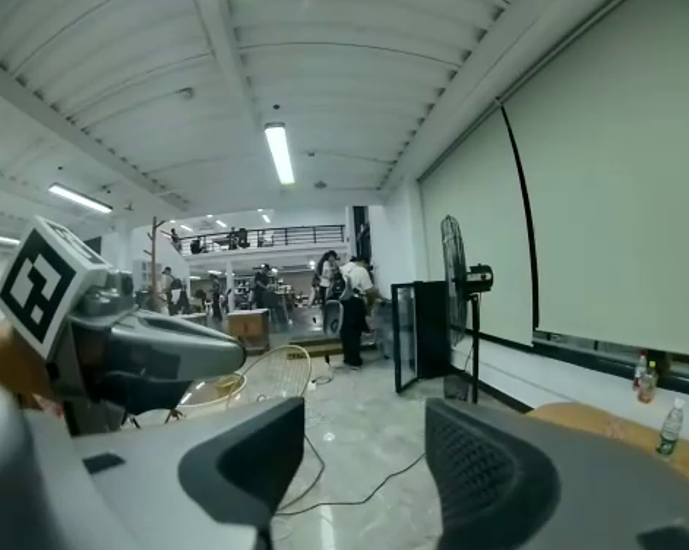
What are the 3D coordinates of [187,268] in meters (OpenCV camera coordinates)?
(-3.084, -0.171, 3.907)

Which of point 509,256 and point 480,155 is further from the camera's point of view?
point 480,155

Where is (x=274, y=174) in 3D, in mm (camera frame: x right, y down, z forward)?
(-1102, -1573, 3277)

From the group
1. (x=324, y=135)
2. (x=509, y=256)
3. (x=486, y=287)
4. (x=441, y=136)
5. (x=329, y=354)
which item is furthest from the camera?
(x=329, y=354)

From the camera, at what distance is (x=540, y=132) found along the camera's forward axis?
1101mm

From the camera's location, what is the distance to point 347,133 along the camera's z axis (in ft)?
8.16

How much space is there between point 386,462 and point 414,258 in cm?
249.6

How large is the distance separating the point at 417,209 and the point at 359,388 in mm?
2489

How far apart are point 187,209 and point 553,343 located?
17.461 ft

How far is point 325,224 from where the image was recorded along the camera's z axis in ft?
14.23

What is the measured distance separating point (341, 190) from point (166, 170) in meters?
2.86

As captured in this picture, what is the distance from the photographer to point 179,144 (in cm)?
214.9

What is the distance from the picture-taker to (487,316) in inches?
72.08

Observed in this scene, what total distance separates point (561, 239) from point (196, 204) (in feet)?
16.28

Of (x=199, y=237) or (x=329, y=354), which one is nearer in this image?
(x=329, y=354)

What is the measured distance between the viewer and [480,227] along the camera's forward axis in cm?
189.8

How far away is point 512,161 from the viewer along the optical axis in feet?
4.65

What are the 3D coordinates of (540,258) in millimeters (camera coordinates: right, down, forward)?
(1400, -148, 1257)

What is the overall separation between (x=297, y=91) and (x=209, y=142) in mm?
1267

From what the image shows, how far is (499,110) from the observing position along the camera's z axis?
1428mm

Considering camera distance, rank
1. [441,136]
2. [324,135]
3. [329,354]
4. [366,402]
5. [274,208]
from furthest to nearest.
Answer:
[274,208] > [329,354] > [324,135] > [441,136] > [366,402]

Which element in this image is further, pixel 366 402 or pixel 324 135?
pixel 324 135

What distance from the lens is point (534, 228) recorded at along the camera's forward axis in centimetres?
129.6
